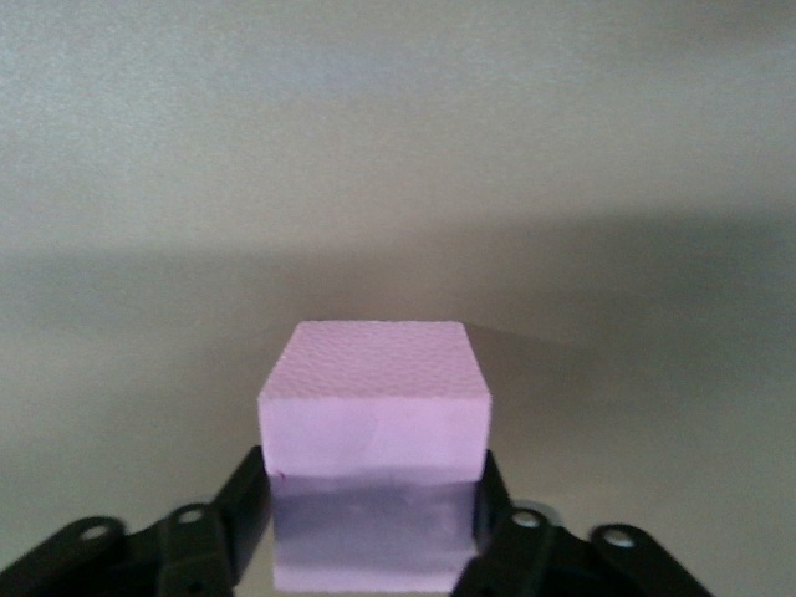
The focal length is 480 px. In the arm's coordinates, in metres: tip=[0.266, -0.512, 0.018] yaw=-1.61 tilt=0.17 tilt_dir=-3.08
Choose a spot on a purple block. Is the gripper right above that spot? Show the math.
Purple block: pixel (374, 407)
Going straight down, the gripper lands at: (371, 486)
Error right in the picture ≈ 0.004 m
Error up in the picture ≈ 0.047 m
Picture right, in the arm's axes = (cos(yaw), sin(yaw)) = (cos(-1.61), sin(-1.61)) = (-0.039, -0.999)
Picture up, in the arm's axes = (-sin(yaw), cos(yaw)) = (0.999, -0.039)
Move = error right × picture right + error up × picture up = 0.004 × (-0.039, -0.999) + 0.047 × (0.999, -0.039) = (0.047, -0.006) m
New position = tip + move = (0.266, -0.512) + (0.047, -0.006) = (0.313, -0.518) m
Distance to move = √(0.047² + (-0.006)²) = 0.047 m
Lined up (within 0.02 m)? 0.047 ≥ 0.02, so no
